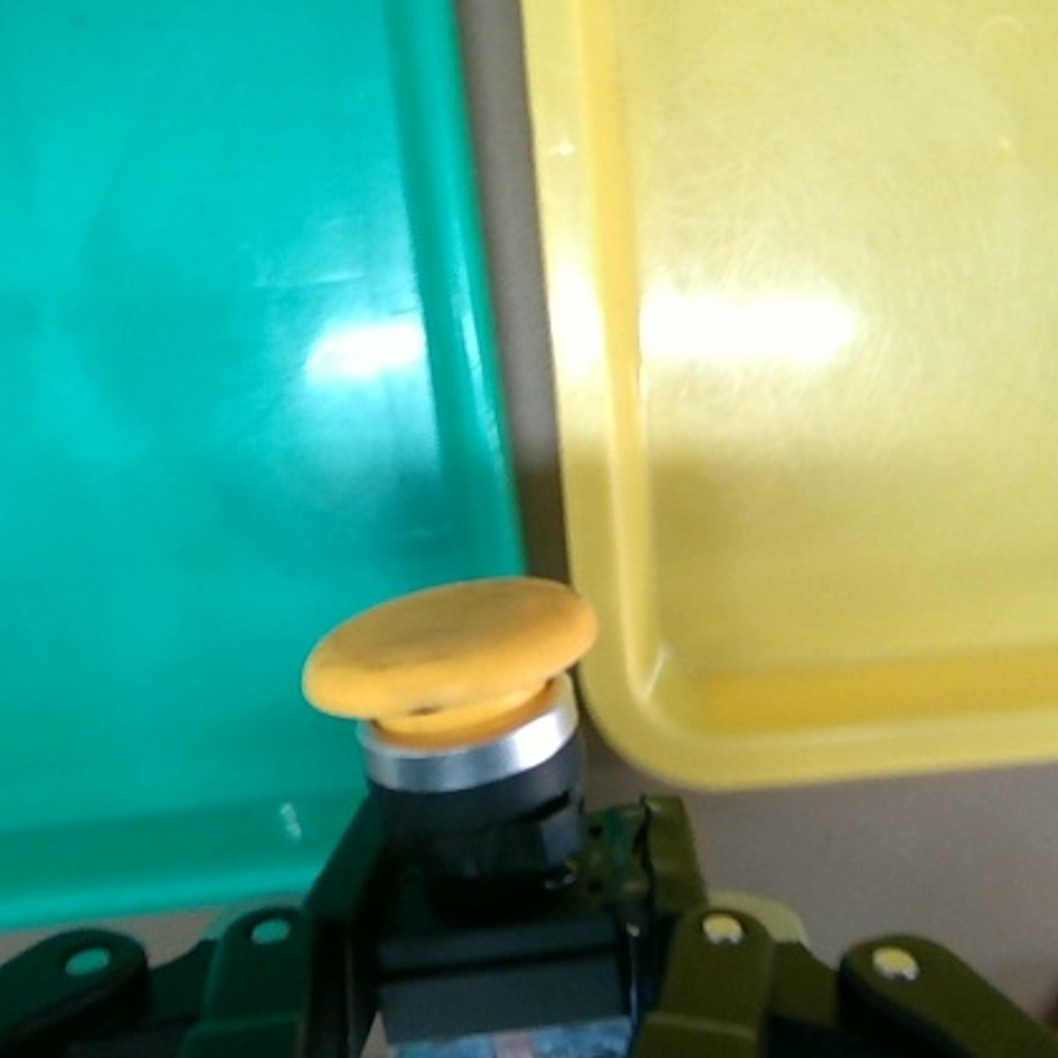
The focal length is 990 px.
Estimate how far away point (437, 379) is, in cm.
27.3
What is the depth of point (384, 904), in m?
0.139
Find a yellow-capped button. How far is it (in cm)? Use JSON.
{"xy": [447, 666], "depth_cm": 12.7}
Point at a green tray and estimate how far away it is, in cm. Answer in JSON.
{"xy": [138, 404], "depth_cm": 27.9}
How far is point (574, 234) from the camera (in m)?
0.249
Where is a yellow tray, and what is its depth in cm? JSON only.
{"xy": [945, 191], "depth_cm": 27.6}
